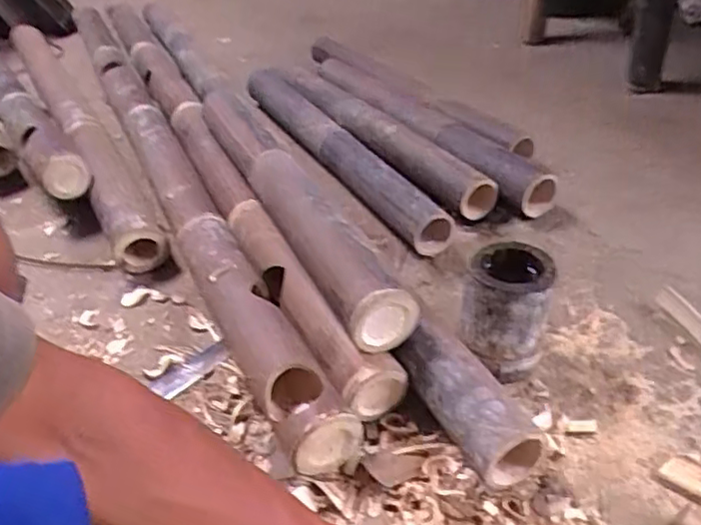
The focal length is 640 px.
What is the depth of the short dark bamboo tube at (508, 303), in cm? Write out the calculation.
Opposite edges: (523, 241), (495, 376)
True size ≈ 16.0 cm
Size in the image = √((523 - 495)² + (376 - 241)²) = 138 px
Distance from the camera = focal length × true size / size in the image = 640 × 16.0 / 138 = 74.2 cm
